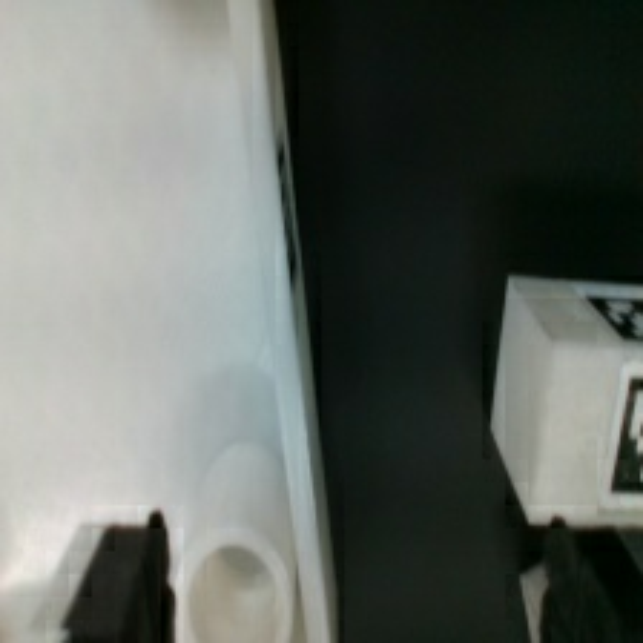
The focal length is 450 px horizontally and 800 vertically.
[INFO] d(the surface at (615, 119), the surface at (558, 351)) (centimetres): 5
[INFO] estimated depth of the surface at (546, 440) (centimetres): 12
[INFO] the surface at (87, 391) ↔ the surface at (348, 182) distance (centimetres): 9
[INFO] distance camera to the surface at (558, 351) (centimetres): 11
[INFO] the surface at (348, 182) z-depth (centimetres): 13
